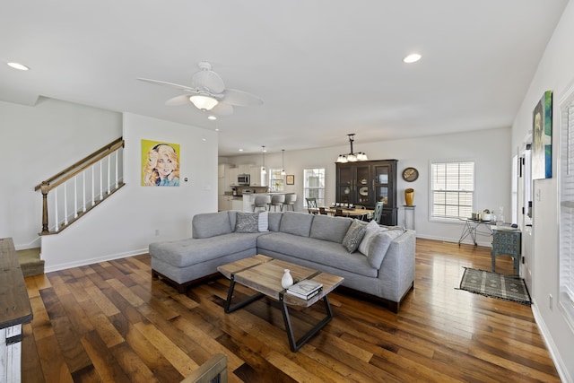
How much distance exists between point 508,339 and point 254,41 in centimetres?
348

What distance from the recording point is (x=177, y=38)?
222 cm

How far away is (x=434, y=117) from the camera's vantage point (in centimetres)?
464

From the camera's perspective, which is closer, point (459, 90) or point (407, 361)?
point (407, 361)

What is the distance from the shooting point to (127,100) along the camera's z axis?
389cm

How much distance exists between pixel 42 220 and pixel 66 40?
3.27 metres

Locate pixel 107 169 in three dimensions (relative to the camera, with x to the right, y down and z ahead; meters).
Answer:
(-3.48, -0.43, 4.88)

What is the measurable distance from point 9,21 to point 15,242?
12.5 ft

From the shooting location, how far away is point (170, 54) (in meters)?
2.49

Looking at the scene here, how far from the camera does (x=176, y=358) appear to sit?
77.7 inches

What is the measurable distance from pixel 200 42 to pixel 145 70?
967mm

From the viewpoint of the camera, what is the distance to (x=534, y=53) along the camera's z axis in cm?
240

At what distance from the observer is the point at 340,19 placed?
1946 mm

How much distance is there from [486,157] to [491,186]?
0.64 m

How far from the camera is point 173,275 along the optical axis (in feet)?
10.5

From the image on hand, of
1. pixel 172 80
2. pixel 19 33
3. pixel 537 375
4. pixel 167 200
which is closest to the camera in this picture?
pixel 537 375

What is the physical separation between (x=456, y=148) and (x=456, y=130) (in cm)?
50

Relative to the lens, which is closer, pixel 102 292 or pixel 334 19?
pixel 334 19

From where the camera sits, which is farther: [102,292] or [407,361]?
[102,292]

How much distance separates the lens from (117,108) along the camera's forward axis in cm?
432

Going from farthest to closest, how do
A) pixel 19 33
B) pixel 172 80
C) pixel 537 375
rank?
pixel 172 80 → pixel 19 33 → pixel 537 375

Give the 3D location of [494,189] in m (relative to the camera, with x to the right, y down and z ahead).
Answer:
(4.55, -0.04, 5.53)

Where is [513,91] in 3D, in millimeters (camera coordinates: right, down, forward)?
(3033, -1333, 3381)
